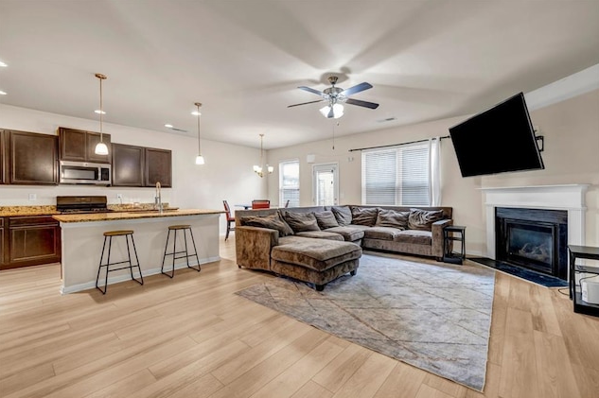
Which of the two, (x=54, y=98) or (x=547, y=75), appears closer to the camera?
(x=547, y=75)

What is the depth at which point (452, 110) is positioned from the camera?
15.5 ft

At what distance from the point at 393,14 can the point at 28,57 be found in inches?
148

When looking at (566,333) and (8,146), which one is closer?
(566,333)

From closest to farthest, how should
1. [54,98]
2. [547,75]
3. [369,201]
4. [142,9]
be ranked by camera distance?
[142,9]
[547,75]
[54,98]
[369,201]

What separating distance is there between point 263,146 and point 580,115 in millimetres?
6690

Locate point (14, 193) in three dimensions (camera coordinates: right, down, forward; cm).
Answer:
(-486, -10, 455)

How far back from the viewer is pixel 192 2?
2075 mm

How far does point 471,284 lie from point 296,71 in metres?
3.54

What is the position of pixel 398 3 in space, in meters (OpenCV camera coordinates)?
(0.78, -1.53, 2.08)

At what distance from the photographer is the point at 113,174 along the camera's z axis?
17.7 ft

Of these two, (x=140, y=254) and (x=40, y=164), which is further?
(x=40, y=164)

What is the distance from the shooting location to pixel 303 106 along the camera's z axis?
14.8 ft

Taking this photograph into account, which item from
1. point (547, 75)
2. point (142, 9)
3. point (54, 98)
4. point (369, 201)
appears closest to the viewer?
point (142, 9)

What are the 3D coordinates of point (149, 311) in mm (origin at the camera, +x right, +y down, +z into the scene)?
(-1528, 1150, 2723)

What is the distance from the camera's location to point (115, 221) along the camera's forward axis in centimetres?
363

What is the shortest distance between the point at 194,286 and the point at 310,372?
2.18 meters

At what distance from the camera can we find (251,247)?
161 inches

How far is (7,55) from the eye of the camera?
2834 millimetres

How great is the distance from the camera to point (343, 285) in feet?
11.3

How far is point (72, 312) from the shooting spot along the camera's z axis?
106 inches

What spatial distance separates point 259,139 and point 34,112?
4358 mm

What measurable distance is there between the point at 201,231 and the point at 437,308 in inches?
146
